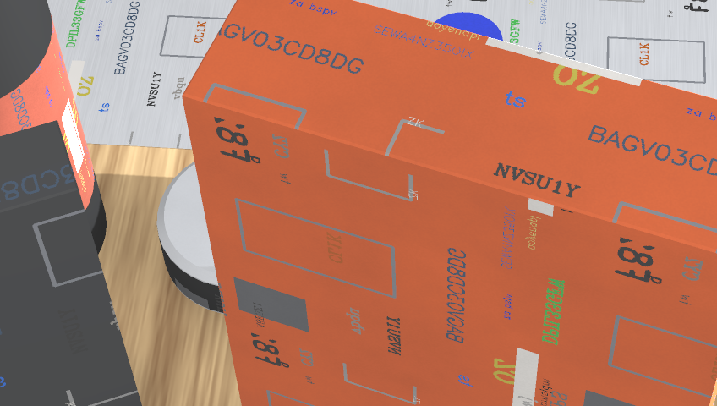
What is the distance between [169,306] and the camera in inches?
33.75

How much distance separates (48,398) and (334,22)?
10.84 inches

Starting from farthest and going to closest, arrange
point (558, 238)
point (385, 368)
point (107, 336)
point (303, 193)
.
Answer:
1. point (107, 336)
2. point (385, 368)
3. point (303, 193)
4. point (558, 238)

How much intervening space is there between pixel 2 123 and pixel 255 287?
164 mm

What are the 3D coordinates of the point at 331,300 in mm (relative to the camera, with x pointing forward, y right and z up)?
(645, -10, -37)

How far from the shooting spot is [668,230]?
1.748 feet

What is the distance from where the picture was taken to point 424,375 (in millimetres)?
664

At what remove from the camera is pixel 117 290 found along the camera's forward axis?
0.86 metres

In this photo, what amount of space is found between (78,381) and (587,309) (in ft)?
0.93

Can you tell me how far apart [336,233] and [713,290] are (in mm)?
137

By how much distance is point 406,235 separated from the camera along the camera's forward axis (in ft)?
1.93

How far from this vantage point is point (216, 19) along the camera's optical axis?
6.254 ft

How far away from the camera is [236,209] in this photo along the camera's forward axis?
2.027ft

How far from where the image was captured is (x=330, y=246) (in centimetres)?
61.3

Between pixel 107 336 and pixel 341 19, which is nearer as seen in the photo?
pixel 341 19

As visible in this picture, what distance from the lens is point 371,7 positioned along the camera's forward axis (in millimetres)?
591

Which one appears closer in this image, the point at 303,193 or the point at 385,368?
the point at 303,193

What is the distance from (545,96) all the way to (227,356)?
322 millimetres

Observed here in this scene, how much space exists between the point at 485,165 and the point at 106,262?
1.210ft

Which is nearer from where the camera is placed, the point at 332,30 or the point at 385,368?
the point at 332,30

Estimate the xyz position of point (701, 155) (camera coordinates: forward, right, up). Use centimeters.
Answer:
(54.9, 11.1, 1.5)

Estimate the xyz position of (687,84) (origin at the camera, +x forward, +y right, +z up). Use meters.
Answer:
(1.828, 0.354, 0.128)

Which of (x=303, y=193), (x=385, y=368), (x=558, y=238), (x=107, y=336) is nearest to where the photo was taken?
(x=558, y=238)
